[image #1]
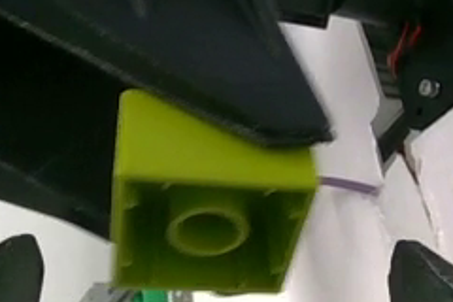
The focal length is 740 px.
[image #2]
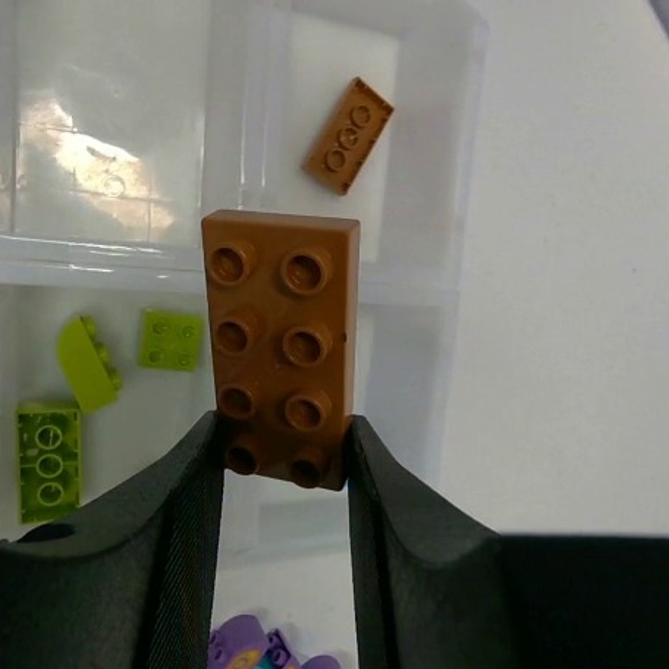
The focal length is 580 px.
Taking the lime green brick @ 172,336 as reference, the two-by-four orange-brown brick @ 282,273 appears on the right side in the photo.
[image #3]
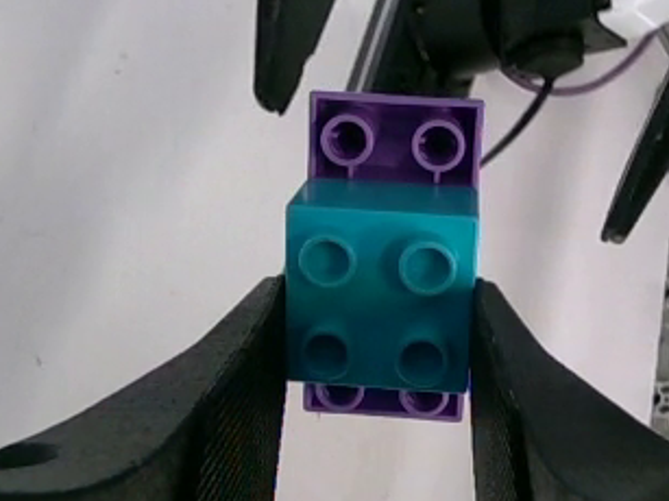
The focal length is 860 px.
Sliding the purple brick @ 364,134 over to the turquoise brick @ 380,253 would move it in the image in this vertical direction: down.
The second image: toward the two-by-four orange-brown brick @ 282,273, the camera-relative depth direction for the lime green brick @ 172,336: closer
